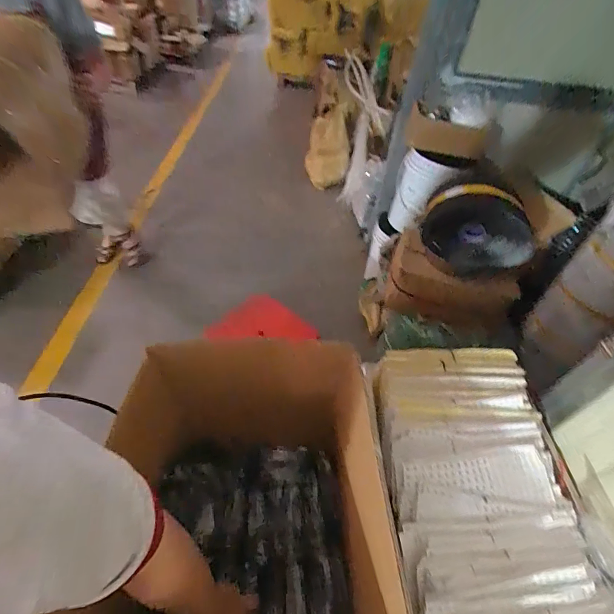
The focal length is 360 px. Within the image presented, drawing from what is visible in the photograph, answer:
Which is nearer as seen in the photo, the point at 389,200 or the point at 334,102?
the point at 389,200

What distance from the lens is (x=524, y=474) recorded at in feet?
1.848

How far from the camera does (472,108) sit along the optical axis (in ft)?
4.853

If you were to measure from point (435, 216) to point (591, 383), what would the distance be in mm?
744

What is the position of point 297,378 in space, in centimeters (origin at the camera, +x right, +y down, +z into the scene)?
(-1.9, 13.9, 69.0)

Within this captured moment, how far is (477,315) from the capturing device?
54.26 inches

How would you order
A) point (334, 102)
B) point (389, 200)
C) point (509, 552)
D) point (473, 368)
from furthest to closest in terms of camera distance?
point (334, 102) > point (389, 200) > point (473, 368) > point (509, 552)

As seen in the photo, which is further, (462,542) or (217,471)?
(217,471)

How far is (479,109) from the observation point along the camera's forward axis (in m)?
1.494

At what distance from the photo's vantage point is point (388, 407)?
2.030 ft

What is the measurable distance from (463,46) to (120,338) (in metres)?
2.402

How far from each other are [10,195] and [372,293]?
1497 millimetres

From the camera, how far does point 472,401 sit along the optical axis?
62.6 centimetres

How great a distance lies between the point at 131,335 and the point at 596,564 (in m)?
2.402

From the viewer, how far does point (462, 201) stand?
3.631ft

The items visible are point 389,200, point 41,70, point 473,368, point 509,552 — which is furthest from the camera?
point 389,200

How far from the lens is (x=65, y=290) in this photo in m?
2.047

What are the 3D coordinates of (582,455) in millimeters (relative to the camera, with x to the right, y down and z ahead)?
(451, 243, 581)

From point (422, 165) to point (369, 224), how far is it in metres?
0.842

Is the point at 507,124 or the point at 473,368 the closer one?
the point at 473,368

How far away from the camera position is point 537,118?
1472 millimetres

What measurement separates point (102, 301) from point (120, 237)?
0.440 m

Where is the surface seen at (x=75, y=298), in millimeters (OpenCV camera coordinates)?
(-1350, -48, 2074)
